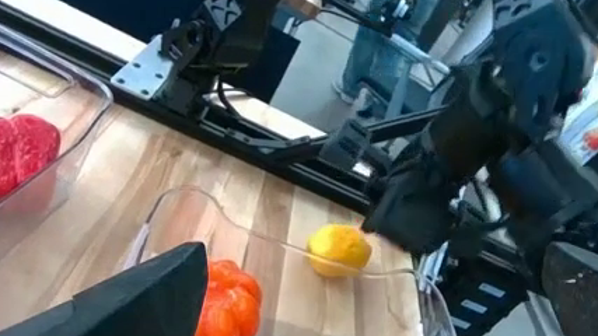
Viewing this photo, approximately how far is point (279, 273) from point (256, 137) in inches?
8.90

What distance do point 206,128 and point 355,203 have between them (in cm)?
22.2

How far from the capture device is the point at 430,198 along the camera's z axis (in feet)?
1.262

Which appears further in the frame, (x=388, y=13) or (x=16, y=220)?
(x=388, y=13)

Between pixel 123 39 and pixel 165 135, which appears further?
pixel 123 39

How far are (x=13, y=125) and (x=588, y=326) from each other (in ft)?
1.374

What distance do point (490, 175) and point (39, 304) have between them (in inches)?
13.96

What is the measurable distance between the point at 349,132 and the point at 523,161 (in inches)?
6.25

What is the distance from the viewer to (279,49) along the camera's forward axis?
1.545m

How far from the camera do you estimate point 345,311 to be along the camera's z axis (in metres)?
0.470

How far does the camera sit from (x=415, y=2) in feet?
4.628

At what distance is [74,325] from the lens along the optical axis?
68 mm

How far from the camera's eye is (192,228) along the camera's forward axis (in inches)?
18.44

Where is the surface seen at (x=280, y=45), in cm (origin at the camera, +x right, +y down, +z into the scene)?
(-5.6, -40.6, 153.5)

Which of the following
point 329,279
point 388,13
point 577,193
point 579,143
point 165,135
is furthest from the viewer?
point 579,143

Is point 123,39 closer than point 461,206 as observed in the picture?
No

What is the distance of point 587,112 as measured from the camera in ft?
8.482

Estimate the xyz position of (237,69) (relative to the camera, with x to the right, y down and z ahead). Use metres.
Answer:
(-0.074, -0.121, 0.574)

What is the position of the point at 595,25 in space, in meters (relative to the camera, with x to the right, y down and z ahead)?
(0.326, -0.157, 0.474)

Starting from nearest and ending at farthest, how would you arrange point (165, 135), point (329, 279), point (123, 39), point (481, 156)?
point (481, 156)
point (329, 279)
point (165, 135)
point (123, 39)

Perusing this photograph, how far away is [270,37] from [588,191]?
4.378 feet

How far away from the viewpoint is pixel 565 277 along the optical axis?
93mm

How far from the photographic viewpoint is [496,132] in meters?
0.344
